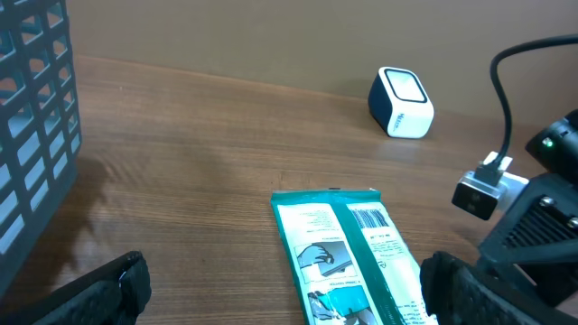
Q: Looking down the gripper's axis, how far ahead of the tips is the package? A rough figure will do. Tell me briefly.
A: 6 in more.
Q: What's the range from the camera to the grey plastic basket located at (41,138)? A rough figure will do. Tell me briefly.
A: About 9 in.
Q: Left or right: where is the package relative to the jaws? Tell me briefly.
A: I'd say right.
Q: Need the left-right offset of the grey plastic basket wrt the fingertips. A rough figure will do. Reply in plain English.
A: 8 in to the left to line up with the grey plastic basket.
